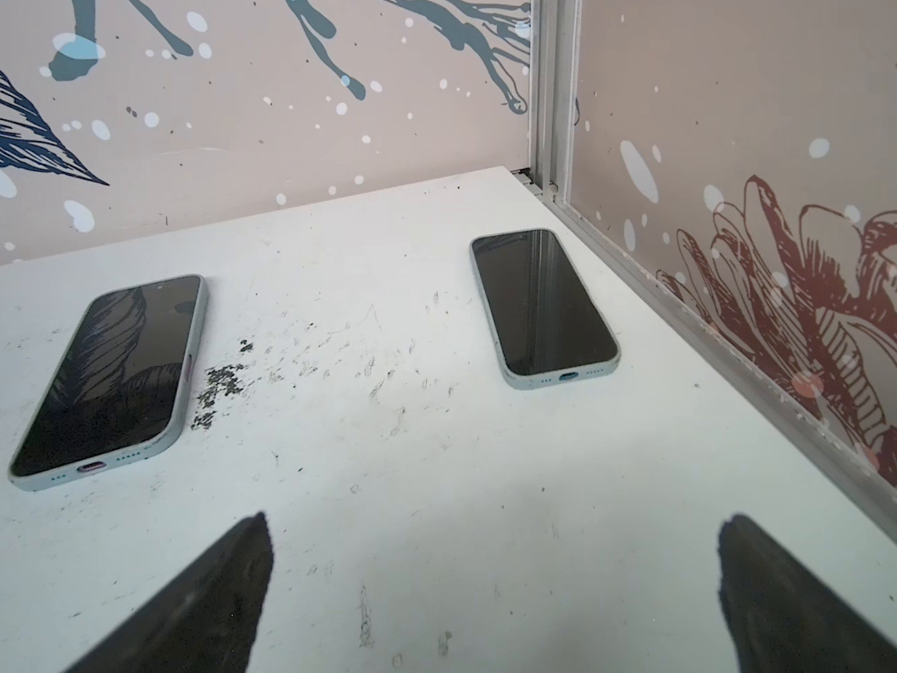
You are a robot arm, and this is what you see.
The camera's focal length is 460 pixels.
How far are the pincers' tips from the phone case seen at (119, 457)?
24.0 cm, roughly.
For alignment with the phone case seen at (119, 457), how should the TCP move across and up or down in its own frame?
Move the gripper 19.1 cm to the left and 9.6 cm down.
